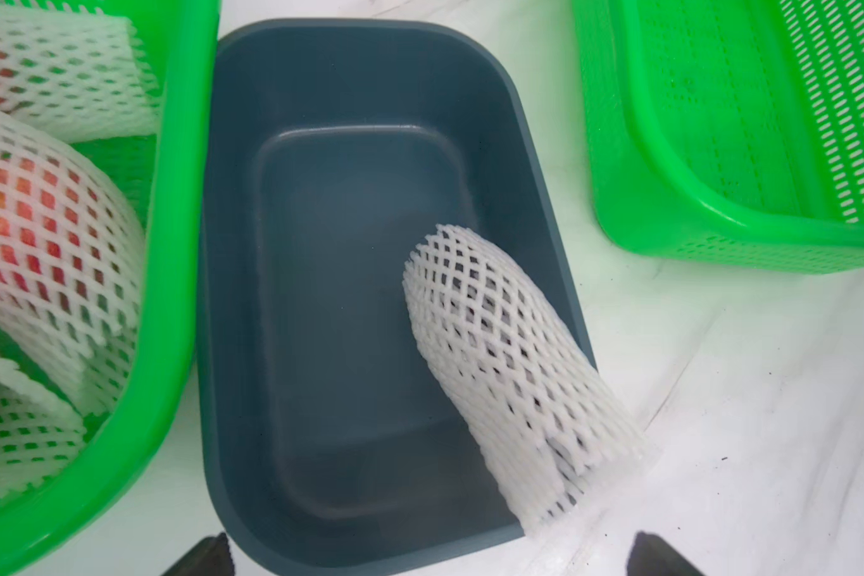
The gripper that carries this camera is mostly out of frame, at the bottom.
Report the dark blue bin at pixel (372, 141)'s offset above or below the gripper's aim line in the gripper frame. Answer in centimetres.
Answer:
6.0 up
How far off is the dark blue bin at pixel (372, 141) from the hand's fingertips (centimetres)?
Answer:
23.8
